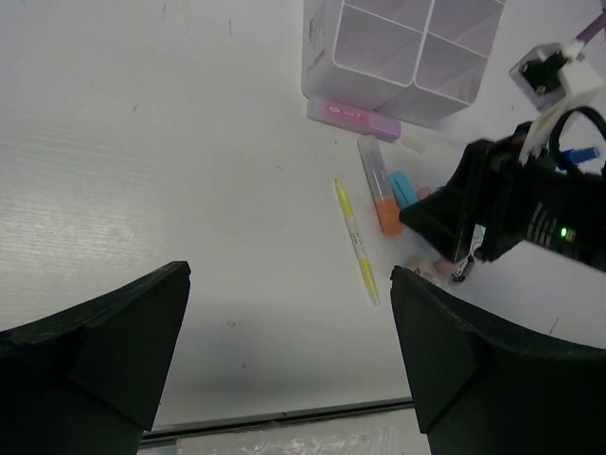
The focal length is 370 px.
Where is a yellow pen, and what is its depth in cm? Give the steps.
Location: (365, 264)
Endpoints: (337, 178), (377, 304)
Size in pixels = sqrt((377 - 337)**2 + (304 - 178)**2) = 132 px
Real size ~ 14.6 cm
Depth = focal length * real size / size in pixels = 370 * 14.6 / 132 = 40.9 cm
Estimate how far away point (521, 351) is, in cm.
6.4
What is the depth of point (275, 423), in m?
0.348
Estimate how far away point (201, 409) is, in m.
0.323
